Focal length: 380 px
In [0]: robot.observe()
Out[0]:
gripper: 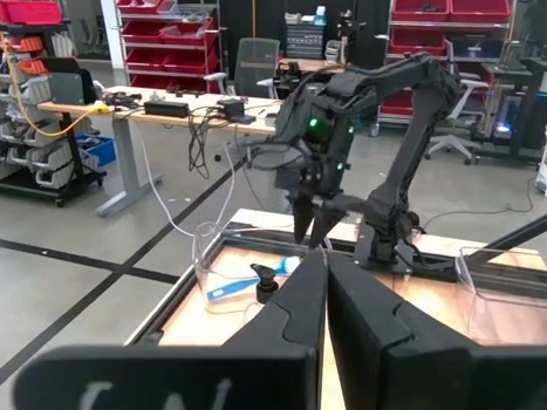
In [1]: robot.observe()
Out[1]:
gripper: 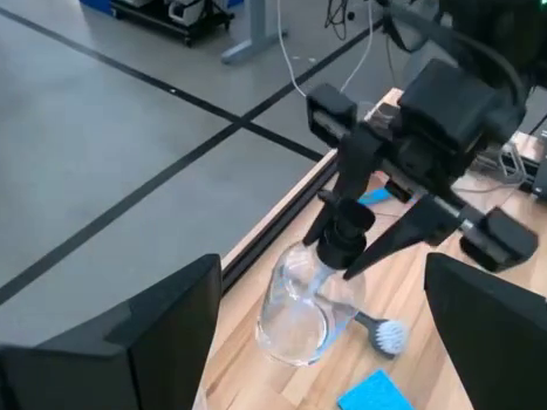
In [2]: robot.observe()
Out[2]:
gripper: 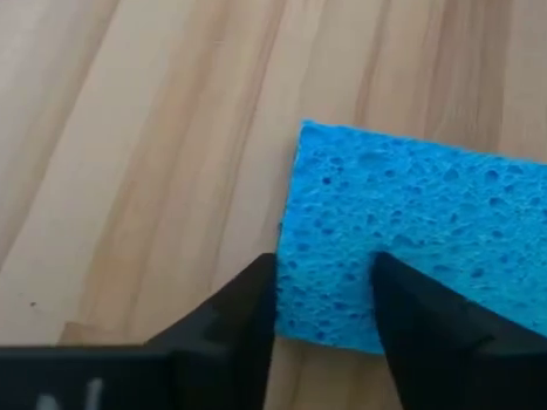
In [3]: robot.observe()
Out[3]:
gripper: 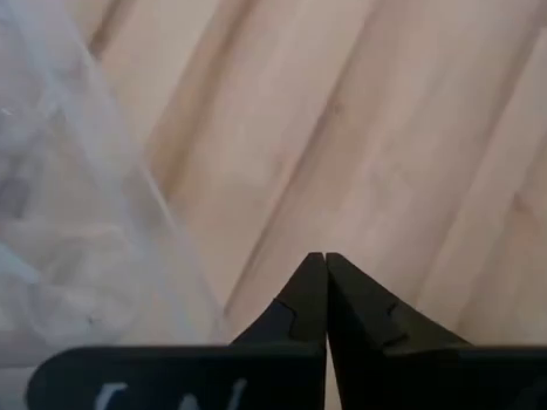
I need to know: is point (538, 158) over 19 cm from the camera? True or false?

true

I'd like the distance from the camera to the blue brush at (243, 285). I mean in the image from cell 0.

75.6 cm

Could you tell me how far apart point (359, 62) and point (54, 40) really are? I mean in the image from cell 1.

224.5 cm

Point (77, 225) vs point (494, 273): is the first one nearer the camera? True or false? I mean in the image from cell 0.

false

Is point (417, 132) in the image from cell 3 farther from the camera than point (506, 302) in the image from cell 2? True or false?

true

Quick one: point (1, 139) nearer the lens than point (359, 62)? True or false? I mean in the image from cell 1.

true

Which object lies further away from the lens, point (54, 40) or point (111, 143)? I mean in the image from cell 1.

point (54, 40)

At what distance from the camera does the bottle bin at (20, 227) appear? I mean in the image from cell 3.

22.9 cm

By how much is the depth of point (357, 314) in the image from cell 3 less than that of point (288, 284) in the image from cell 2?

2.7 cm

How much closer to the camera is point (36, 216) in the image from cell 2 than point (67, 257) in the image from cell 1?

146.8 cm

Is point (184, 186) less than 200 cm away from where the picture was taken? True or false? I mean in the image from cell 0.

false

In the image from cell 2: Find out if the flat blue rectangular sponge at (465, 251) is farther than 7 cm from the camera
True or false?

true

